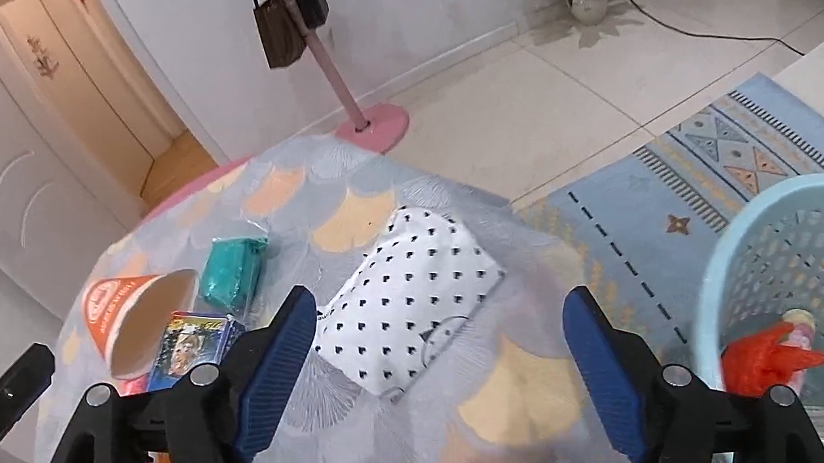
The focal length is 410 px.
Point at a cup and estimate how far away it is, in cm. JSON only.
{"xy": [136, 318], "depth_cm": 19.5}
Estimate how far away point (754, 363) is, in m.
0.263
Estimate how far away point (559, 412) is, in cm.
13.6
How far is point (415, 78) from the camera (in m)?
1.808
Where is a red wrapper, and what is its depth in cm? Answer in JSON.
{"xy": [764, 361], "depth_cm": 25.6}
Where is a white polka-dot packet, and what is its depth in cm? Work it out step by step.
Position in the image: (416, 299)
Edge pixels: (347, 377), (464, 225)
Size in the image = sqrt((464 - 347)^2 + (377 - 225)^2) = 192 px
Real size ≈ 8.8 cm
Depth = focal length * real size / size in the image = 410 * 8.8 / 192 = 18.8 cm
